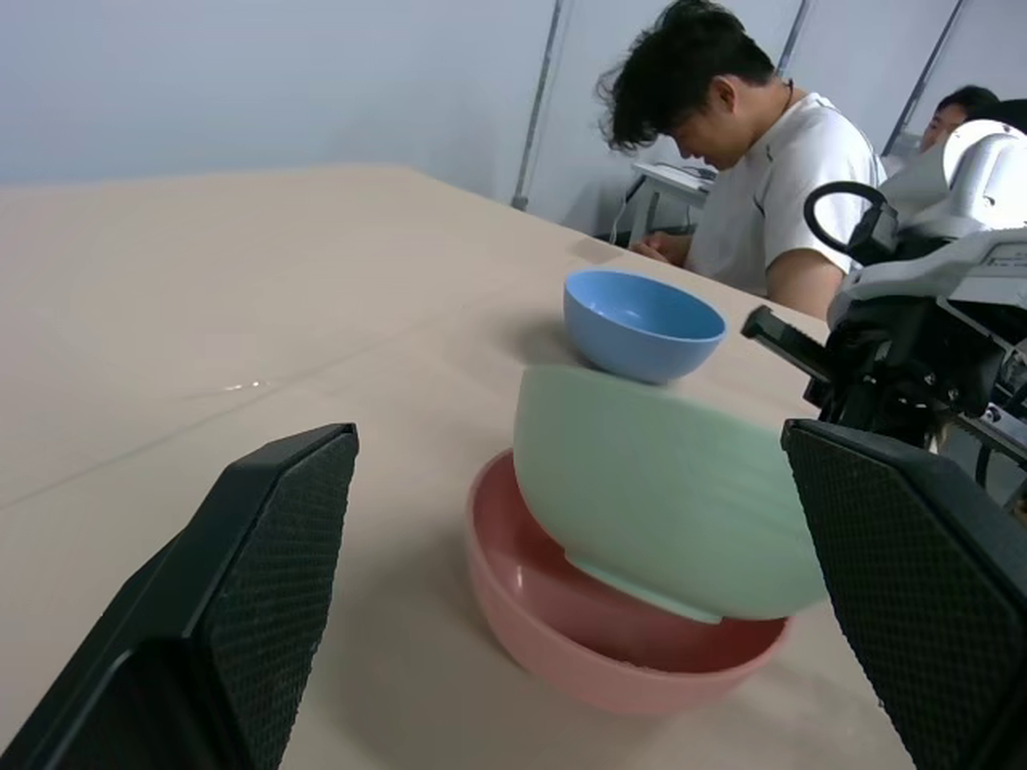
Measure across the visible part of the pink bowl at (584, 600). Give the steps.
Real size ≈ 10.5 cm
Endpoints: (467, 530), (732, 689)
Apparent size = √((732 - 467)² + (689 - 530)²) = 309 px
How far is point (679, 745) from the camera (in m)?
0.23
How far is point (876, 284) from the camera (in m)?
0.26
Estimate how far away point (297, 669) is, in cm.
7.5
